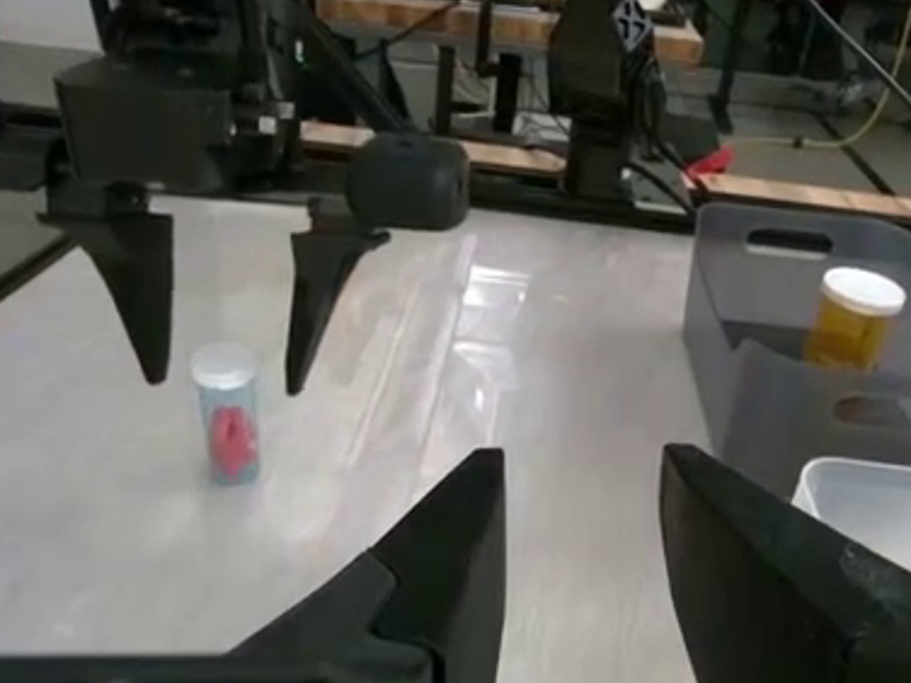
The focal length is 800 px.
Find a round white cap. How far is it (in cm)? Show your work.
Position in the image: (224, 366)
Edge pixels: (192, 365), (255, 365)
Apparent span = 255 - 192 = 63 px
Real span ~ 2.5 cm
Depth = focal length * real span / apparent span = 800 * 2.5 / 63 = 31.7 cm
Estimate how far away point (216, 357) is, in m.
0.33
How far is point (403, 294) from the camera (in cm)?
53.1
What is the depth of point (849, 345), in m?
0.44
